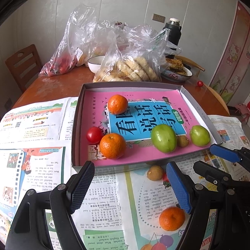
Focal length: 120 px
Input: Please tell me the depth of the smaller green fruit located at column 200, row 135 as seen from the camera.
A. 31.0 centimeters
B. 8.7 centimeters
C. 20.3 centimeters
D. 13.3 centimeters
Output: C. 20.3 centimeters
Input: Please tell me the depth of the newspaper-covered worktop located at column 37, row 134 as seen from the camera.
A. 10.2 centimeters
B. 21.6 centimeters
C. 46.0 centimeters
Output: B. 21.6 centimeters
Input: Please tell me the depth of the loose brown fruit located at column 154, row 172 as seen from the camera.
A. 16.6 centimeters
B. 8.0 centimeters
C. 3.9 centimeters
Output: A. 16.6 centimeters
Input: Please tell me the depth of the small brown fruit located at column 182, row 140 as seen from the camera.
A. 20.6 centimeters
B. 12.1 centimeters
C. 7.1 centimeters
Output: A. 20.6 centimeters
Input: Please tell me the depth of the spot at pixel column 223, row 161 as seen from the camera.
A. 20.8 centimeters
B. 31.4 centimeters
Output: A. 20.8 centimeters
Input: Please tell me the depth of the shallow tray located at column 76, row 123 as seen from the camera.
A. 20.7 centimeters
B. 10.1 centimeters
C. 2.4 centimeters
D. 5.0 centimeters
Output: A. 20.7 centimeters
